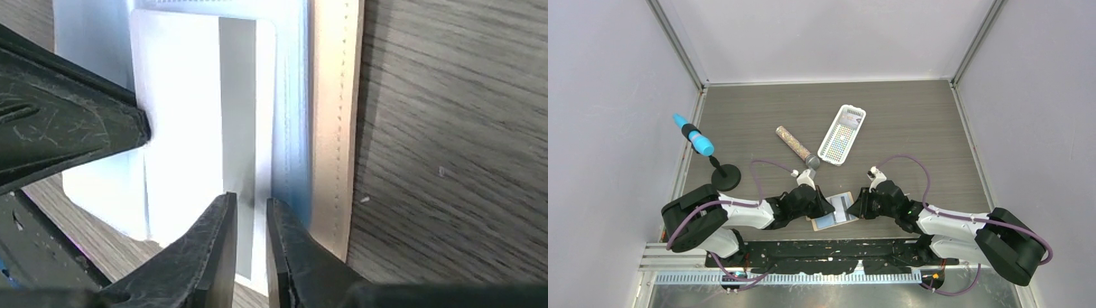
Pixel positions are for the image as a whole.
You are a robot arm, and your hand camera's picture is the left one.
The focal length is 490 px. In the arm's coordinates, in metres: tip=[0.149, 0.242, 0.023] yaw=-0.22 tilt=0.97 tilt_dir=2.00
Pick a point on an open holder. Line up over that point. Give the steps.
Open holder: pixel (333, 107)
Spot straight below the gripper: (257, 205)
Offset right in the image ≈ 0.026 m
Offset up in the image ≈ 0.031 m
Image right, in the arm's axes = (cos(yaw), sin(yaw)) = (cos(-0.22), sin(-0.22)) = (0.976, -0.218)
Image up, in the arm's axes = (-sin(yaw), cos(yaw)) = (0.218, 0.976)
Move = offset right * image right + offset up * image up = 0.026 * (0.976, -0.218) + 0.031 * (0.218, 0.976) = (0.032, 0.025) m
Goal = tip + move = (0.149, 0.242) + (0.032, 0.025) = (0.181, 0.267) m
Length of the move = sqrt(0.032^2 + 0.025^2) = 0.041 m
Lined up to begin with (within 0.02 m)? 0.041 >= 0.02, so no
